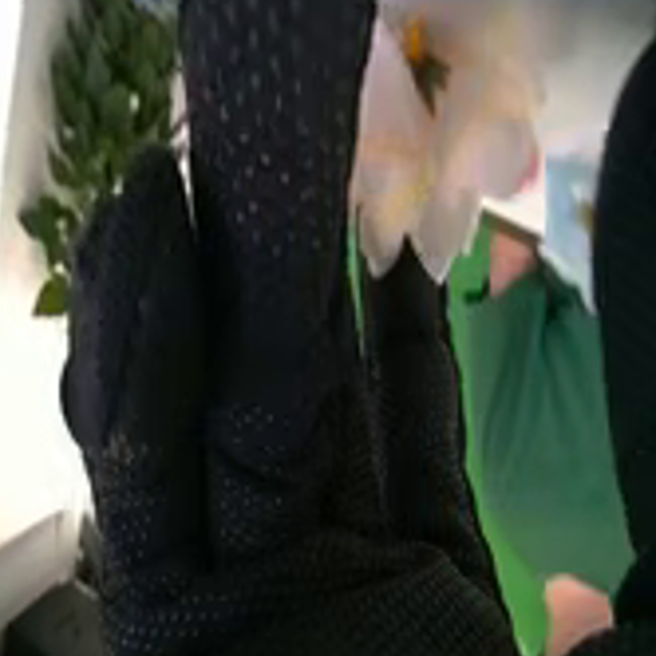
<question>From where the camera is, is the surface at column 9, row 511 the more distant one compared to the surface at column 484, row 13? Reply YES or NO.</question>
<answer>YES</answer>
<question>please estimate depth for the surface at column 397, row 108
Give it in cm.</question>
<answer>11 cm</answer>
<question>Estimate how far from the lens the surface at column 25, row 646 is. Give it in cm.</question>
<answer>229 cm</answer>
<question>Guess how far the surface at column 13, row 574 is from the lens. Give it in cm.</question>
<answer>223 cm</answer>
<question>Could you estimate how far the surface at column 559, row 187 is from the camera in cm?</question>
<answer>16 cm</answer>
